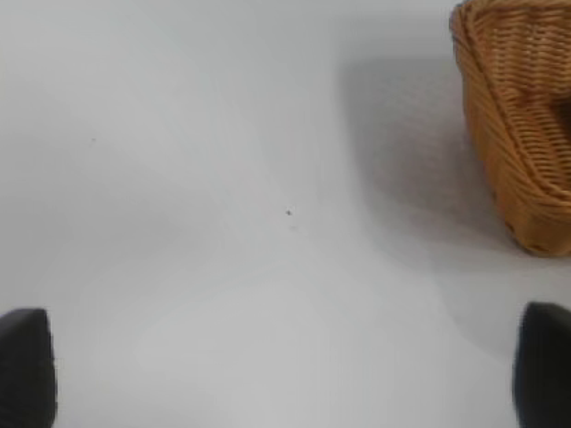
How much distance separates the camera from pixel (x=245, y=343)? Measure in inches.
16.1 inches
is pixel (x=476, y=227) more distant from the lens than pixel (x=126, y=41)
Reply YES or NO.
NO
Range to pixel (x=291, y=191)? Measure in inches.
19.0 inches
